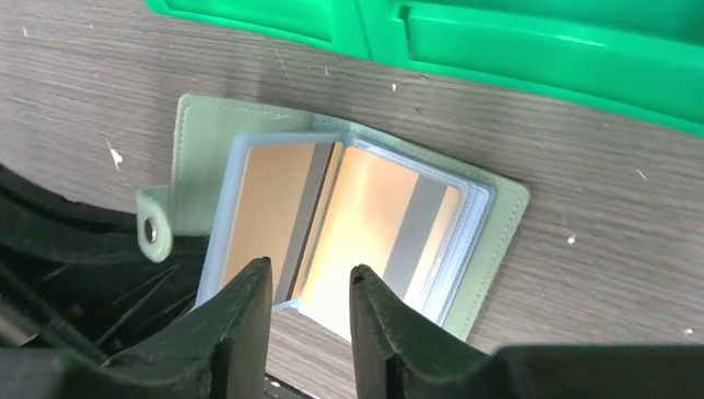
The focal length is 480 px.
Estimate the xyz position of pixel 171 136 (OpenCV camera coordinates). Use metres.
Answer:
(-0.108, -0.038, 0.277)

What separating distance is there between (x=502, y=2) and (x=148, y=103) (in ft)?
0.671

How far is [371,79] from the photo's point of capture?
215mm

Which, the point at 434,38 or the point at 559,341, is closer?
the point at 434,38

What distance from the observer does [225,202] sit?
174 millimetres

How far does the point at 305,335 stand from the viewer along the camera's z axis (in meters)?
0.257

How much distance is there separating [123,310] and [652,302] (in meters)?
0.210

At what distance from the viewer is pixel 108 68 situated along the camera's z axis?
0.956 feet

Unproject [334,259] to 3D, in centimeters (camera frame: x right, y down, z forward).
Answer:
(-0.9, 2.9, 23.0)

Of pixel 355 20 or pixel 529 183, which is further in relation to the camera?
pixel 529 183

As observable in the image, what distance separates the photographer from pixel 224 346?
0.080 metres

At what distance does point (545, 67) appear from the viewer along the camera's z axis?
14.8cm

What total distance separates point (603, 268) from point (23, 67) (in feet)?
1.268

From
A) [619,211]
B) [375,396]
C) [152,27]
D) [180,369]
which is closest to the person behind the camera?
[180,369]

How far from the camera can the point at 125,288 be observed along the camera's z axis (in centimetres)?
19.5

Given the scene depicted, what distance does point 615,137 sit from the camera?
0.581 ft

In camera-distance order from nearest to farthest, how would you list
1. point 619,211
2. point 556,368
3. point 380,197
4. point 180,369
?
point 556,368
point 180,369
point 619,211
point 380,197

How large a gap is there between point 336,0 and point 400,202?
8.9 cm

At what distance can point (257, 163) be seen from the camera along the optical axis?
17.6cm

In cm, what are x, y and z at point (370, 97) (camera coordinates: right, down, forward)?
(0.8, -4.6, 21.7)

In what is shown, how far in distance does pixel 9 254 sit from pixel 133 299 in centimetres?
5.8

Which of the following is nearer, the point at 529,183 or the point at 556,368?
the point at 556,368

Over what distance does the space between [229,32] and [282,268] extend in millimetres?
125
